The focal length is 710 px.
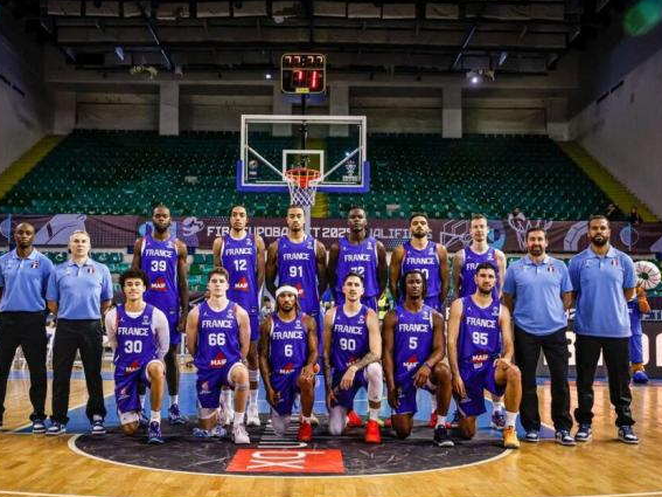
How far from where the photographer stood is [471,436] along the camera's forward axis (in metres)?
6.26

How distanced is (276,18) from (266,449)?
18924 mm

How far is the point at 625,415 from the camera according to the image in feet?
20.7

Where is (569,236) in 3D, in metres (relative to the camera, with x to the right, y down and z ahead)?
(6.22, -0.30, 18.67)

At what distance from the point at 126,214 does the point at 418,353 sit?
51.3ft

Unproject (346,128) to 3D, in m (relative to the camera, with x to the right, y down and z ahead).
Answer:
(0.63, -5.04, 29.77)

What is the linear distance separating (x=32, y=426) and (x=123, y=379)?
1269 mm

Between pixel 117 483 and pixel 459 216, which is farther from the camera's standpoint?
pixel 459 216

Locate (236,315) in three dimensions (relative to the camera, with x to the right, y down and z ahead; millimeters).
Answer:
(-838, 590, 6268)

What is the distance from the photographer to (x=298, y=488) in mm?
4409

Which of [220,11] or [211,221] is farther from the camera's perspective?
[220,11]

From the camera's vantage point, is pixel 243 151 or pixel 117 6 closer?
pixel 243 151

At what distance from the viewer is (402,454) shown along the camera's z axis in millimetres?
5556

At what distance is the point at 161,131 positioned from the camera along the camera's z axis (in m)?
29.4

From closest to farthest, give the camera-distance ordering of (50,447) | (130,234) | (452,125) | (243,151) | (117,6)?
1. (50,447)
2. (243,151)
3. (130,234)
4. (117,6)
5. (452,125)

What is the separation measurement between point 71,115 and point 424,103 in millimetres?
15075

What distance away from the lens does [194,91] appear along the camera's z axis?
98.0ft

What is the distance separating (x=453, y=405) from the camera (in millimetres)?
8381

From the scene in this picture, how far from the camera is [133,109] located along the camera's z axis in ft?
101

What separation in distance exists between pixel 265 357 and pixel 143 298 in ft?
4.63

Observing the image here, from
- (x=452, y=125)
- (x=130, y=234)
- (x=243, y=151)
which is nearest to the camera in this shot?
(x=243, y=151)

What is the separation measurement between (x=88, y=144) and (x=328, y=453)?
25383 millimetres

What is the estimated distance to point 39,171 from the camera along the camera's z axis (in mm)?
25239
